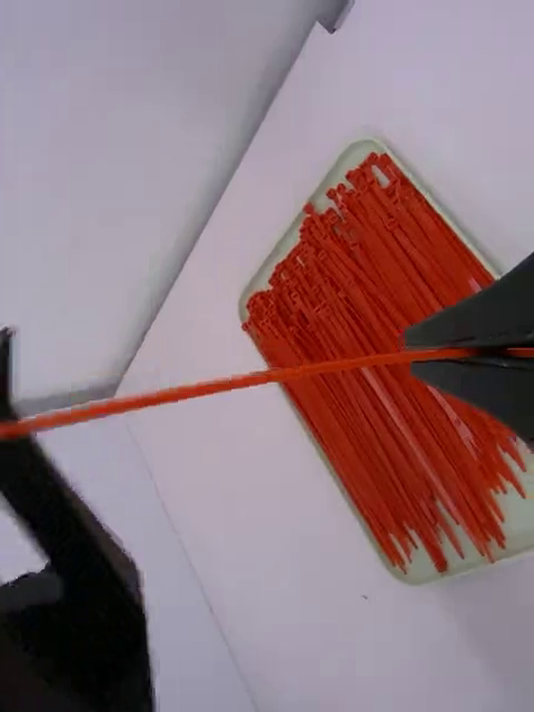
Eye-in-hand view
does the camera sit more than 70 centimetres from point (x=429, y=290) No.
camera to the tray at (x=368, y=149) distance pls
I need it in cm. 40.3
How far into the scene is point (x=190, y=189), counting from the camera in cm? 56.0
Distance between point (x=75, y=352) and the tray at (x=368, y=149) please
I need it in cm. 56.6
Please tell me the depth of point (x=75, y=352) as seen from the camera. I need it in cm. 73.2
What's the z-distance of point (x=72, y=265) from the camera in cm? 57.0
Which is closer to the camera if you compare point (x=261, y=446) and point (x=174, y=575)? point (x=261, y=446)
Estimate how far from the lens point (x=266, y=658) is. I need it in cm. 62.8
